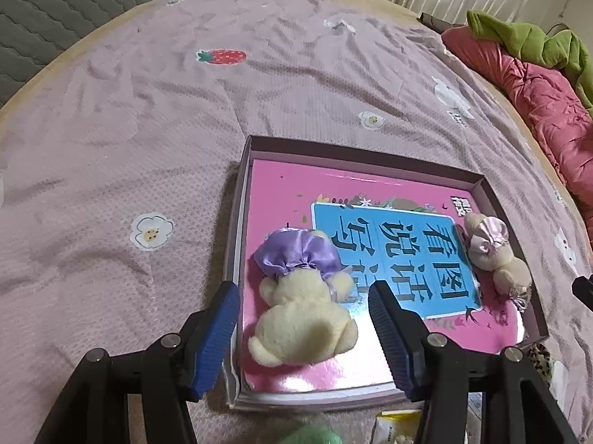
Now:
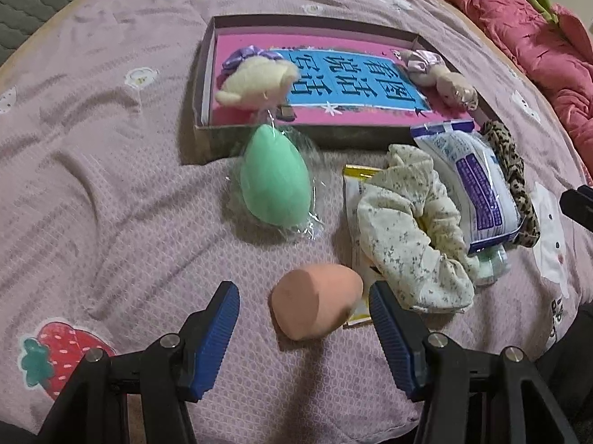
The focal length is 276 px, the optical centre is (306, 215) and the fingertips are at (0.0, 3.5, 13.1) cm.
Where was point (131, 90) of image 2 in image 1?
[137, 254]
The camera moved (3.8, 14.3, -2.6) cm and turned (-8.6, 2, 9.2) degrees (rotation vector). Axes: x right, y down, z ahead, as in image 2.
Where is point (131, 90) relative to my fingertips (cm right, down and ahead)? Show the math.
Match in image 1: (137, 254)
Lens distortion: too large to triangulate
Estimated depth ≈ 20.6 cm
Right of the camera ≈ -16.9 cm
Down from the camera ≈ -12.0 cm
Offset = (right, down, depth) - fingertips = (-16.9, -12.0, 20.6) - (0.0, 3.5, 13.1) = (-16.9, -15.5, 7.5) cm
Would the fingertips close on that exact spot? no
